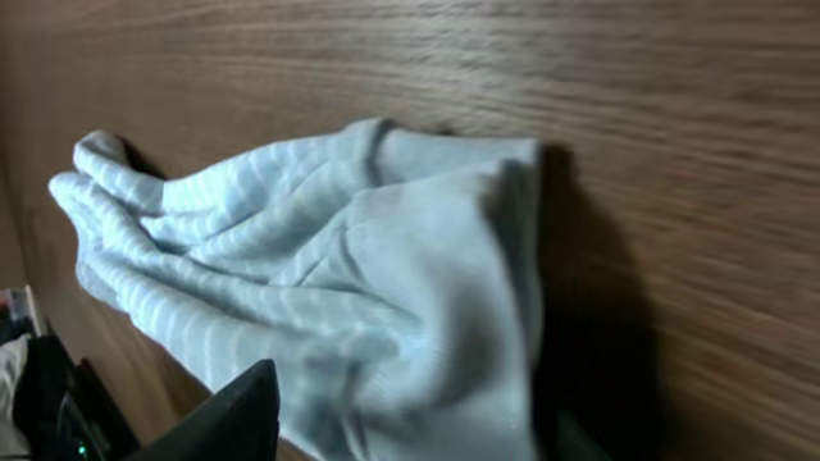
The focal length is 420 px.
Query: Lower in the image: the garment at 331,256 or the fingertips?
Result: the fingertips
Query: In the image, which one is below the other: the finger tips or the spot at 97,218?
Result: the finger tips
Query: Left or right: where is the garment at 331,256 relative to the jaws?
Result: left
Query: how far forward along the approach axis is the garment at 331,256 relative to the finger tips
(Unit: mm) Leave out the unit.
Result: 22
